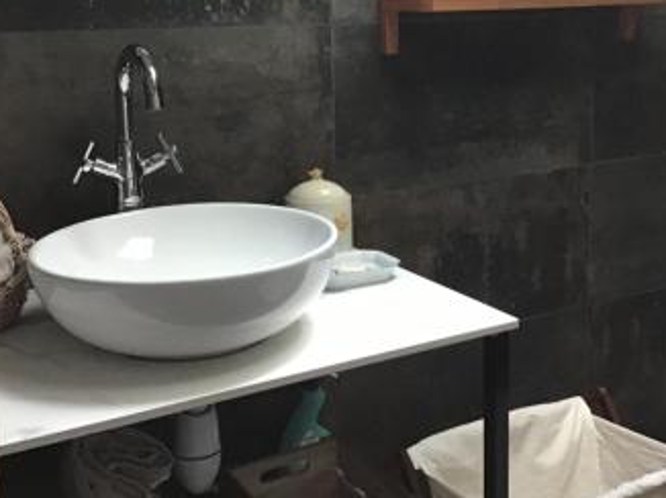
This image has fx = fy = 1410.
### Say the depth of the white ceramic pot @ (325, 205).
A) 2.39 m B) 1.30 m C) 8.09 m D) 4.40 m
A) 2.39 m

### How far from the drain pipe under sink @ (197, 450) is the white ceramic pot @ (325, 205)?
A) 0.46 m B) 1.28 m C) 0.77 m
A) 0.46 m

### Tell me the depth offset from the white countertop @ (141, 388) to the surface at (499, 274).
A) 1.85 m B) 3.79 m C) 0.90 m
C) 0.90 m

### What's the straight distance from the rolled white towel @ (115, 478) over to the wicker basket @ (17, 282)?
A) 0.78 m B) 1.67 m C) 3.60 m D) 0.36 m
D) 0.36 m

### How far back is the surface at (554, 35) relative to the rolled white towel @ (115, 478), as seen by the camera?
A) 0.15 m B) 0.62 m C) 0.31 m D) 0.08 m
B) 0.62 m

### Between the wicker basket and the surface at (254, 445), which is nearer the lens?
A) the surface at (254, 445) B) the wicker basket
B) the wicker basket

